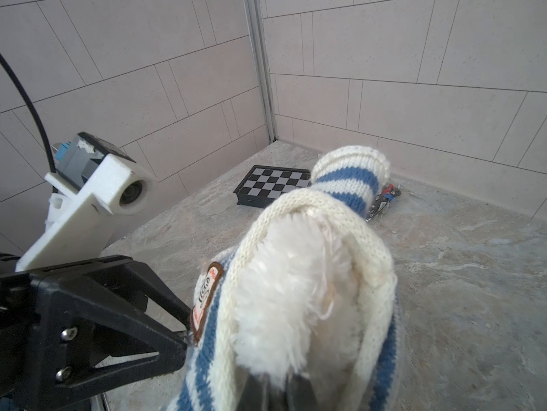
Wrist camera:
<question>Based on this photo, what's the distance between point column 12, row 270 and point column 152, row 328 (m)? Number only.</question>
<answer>0.101</answer>
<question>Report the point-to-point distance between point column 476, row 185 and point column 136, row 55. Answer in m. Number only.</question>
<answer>0.822</answer>
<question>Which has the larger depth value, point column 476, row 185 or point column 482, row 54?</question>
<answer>point column 476, row 185</answer>
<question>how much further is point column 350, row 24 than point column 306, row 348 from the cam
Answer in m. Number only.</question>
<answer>0.474</answer>
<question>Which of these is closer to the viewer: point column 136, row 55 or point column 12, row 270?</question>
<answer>point column 12, row 270</answer>
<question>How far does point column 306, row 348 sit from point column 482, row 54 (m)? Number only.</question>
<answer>0.568</answer>
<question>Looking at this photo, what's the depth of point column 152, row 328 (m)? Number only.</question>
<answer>0.130</answer>
